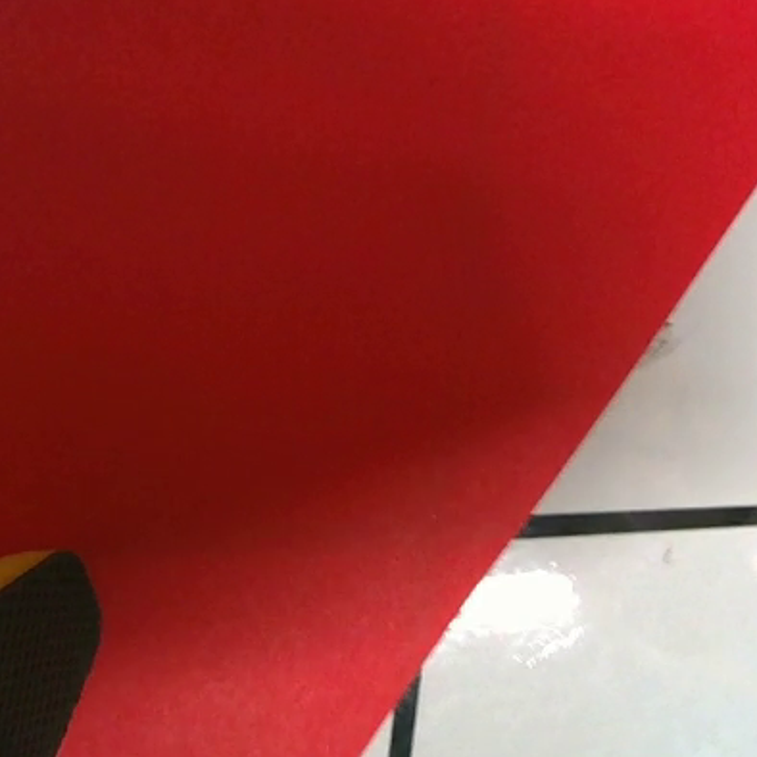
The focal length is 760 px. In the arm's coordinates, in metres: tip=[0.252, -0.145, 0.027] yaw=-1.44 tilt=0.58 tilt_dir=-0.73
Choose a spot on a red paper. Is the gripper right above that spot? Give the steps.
Red paper: pixel (281, 183)
Where the gripper would land: (394, 535)
Error right in the image: about -0.016 m
Error up in the image: about 0.049 m
Image right, in the arm's axes = (cos(yaw), sin(yaw)) = (cos(-1.44), sin(-1.44)) = (0.130, -0.991)
Image up, in the arm's axes = (-sin(yaw), cos(yaw)) = (0.991, 0.130)
Move = error right * image right + error up * image up = -0.016 * (0.130, -0.991) + 0.049 * (0.991, 0.130) = (0.046, 0.022) m
Goal = tip + move = (0.252, -0.145) + (0.046, 0.022) = (0.298, -0.123) m
Distance to move = sqrt(0.046^2 + 0.022^2) = 0.051 m
Lined up (within 0.02 m)? 0.051 >= 0.02, so no
